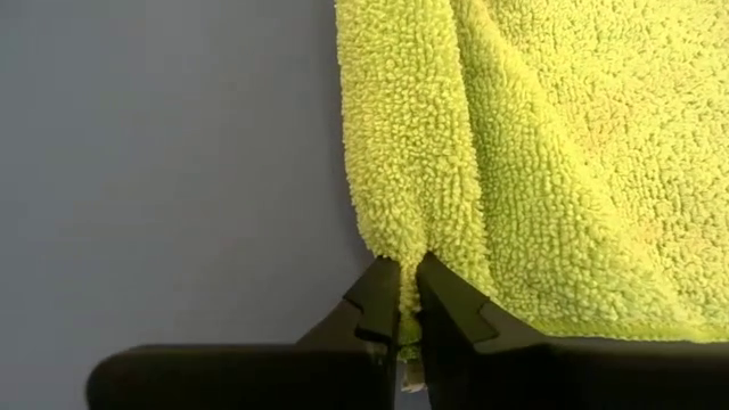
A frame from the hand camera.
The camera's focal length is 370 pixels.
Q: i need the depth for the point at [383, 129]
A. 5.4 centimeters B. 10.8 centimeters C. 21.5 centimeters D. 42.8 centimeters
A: B. 10.8 centimeters
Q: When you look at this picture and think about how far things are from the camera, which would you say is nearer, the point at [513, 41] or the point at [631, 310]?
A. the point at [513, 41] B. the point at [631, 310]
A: B. the point at [631, 310]
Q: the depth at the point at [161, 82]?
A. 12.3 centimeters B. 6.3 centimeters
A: A. 12.3 centimeters
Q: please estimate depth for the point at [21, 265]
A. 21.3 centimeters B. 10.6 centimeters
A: B. 10.6 centimeters
